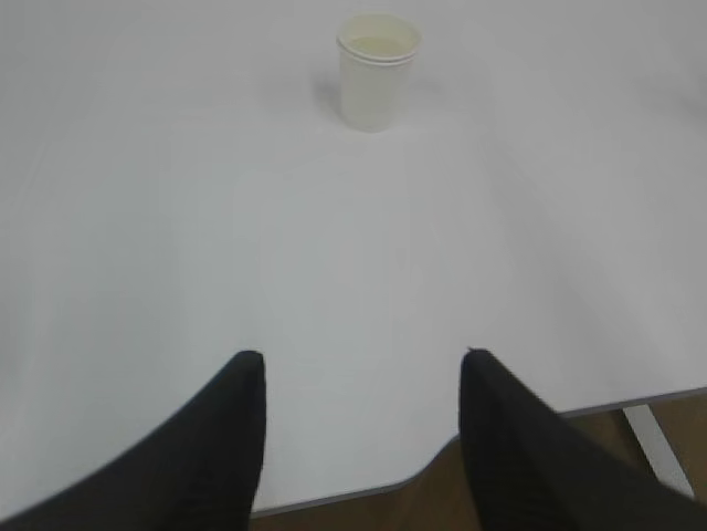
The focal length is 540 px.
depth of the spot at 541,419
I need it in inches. Roughly 3.4 inches
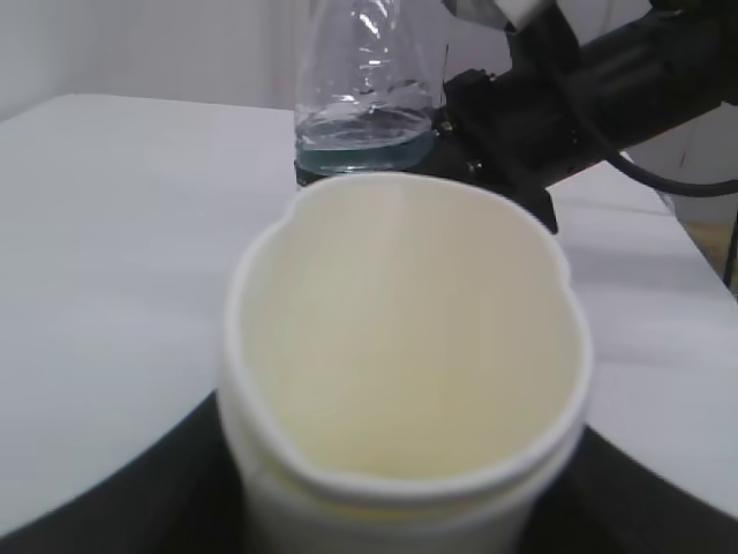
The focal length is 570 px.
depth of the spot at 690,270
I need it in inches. Roughly 13.8 inches
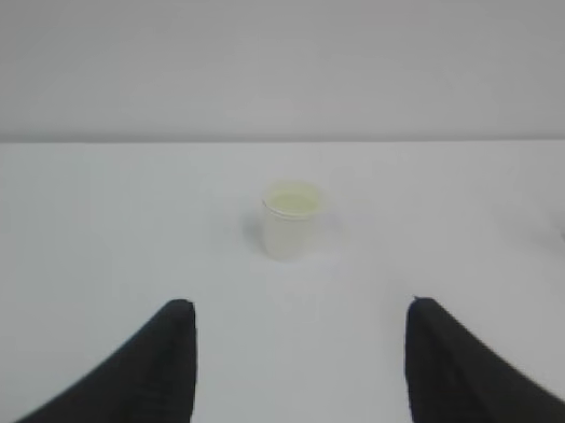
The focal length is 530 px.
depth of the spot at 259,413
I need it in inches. Roughly 18.6 inches
